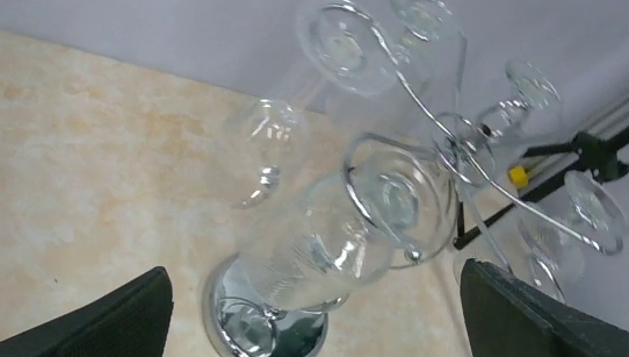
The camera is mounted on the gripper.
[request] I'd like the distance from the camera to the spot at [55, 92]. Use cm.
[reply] 58.4
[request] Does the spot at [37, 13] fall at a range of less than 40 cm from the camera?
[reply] No
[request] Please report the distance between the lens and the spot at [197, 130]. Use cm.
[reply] 65.6
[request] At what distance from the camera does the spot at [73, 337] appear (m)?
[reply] 0.088
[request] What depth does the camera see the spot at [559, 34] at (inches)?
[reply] 29.1
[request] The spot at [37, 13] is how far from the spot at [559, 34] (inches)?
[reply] 27.4
